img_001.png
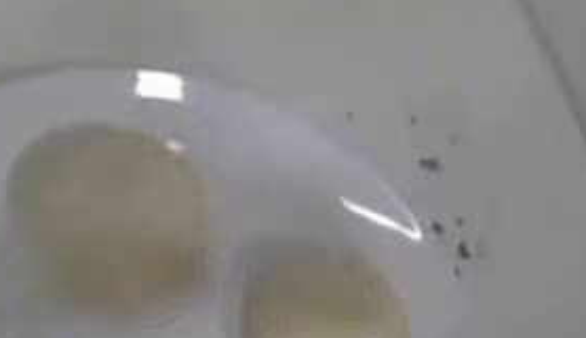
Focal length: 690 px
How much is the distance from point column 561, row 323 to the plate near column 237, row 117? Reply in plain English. I'd say 21.9 cm.
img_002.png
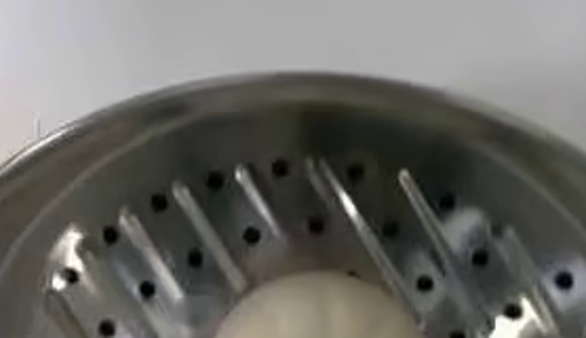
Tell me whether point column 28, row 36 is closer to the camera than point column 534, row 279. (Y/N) N
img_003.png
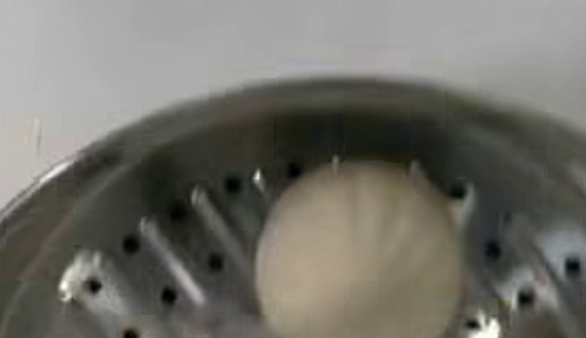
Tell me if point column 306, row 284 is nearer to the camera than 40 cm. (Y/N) Y
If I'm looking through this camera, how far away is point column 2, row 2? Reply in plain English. I'd estimate 40.0 cm.
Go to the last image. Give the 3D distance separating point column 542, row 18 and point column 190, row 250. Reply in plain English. Roughly 26.2 cm in a straight line.
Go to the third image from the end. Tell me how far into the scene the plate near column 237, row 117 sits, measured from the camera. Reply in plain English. About 35.2 cm from the camera.
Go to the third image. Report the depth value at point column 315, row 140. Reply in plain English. It's about 25.9 cm away.
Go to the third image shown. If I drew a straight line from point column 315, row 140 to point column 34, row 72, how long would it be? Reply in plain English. Best guess: 21.9 cm.
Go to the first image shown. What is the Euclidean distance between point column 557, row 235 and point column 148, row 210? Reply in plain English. Looks like 24.8 cm.
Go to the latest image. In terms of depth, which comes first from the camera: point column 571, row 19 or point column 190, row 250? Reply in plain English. Point column 190, row 250, by the look of it.
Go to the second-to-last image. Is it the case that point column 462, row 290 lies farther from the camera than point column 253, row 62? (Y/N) N
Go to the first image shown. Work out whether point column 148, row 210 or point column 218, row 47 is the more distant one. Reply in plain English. Point column 218, row 47, by depth.
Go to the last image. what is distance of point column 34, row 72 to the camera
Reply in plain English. Looks like 40.4 cm.
